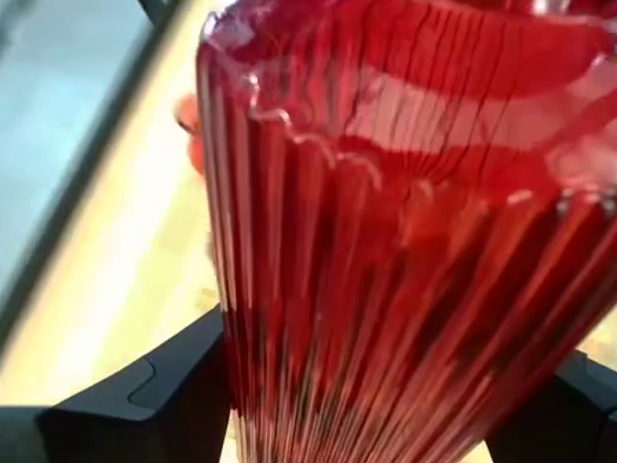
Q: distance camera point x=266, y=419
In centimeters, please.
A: I'd say 7.6 centimeters.
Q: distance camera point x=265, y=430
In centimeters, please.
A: I'd say 7.9 centimeters.
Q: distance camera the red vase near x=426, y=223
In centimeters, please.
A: I'd say 4.8 centimeters.
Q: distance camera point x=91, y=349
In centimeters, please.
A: I'd say 45.5 centimeters.
